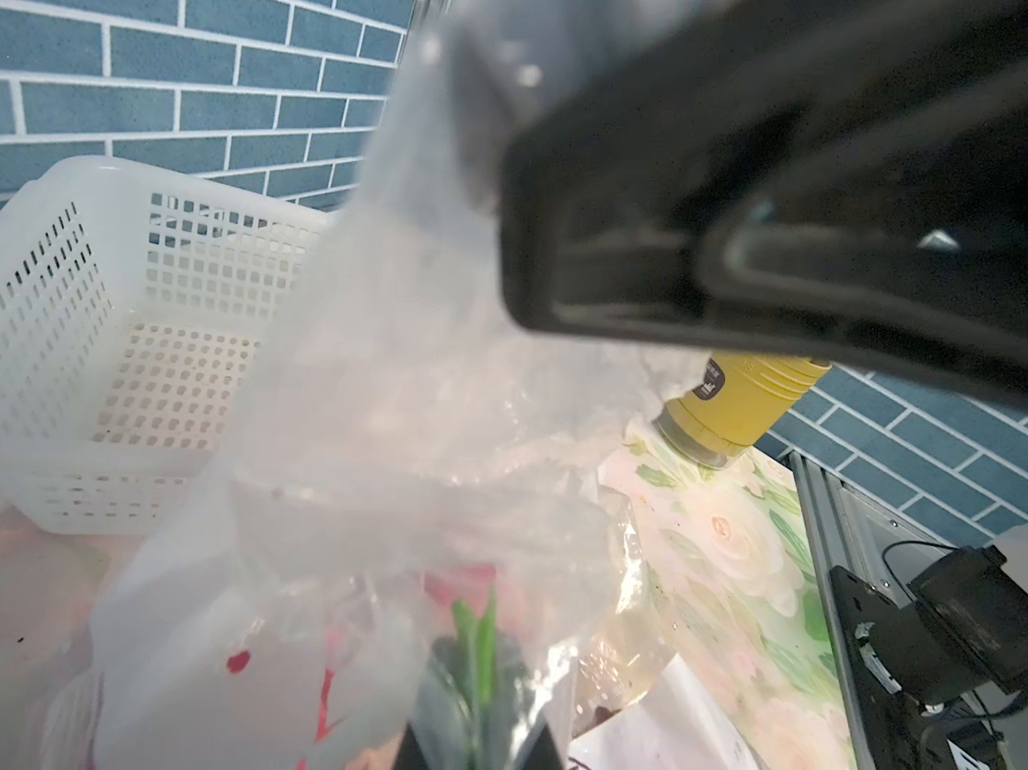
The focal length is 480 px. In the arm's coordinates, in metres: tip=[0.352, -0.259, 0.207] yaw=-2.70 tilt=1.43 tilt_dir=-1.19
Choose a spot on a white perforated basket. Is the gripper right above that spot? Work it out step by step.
White perforated basket: at (61, 367)
Spot straight below the gripper: below the picture
Gap right in the picture ~ -0.208 m
Gap up in the picture ~ 0.197 m
Picture right, in the arm's axes = (cos(yaw), sin(yaw)) = (cos(-2.70), sin(-2.70)) = (-0.904, -0.427)
Picture up, in the arm's axes = (-sin(yaw), cos(yaw)) = (0.427, -0.904)
Move = gap right * picture right + gap up * picture up = -0.208 * (-0.904, -0.427) + 0.197 * (0.427, -0.904) = (0.272, -0.089) m
Target = tip + move = (0.352, -0.259) + (0.272, -0.089) = (0.624, -0.348) m
Length of the move = sqrt(0.272**2 + (-0.089)**2) = 0.286 m
Lined up (within 0.02 m)? 0.286 >= 0.02, so no
